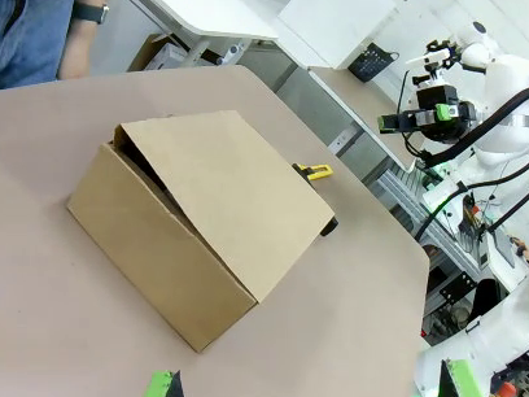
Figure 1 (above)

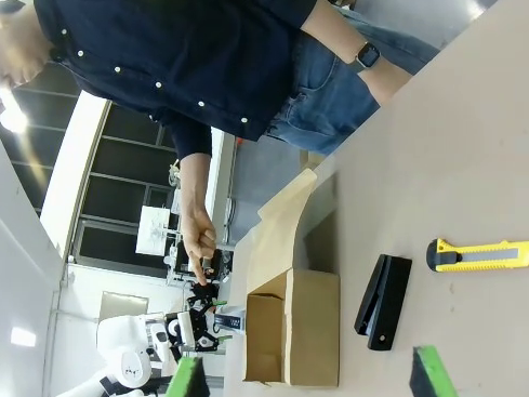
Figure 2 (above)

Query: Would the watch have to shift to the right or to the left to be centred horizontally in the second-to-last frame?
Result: right
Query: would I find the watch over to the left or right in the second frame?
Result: right
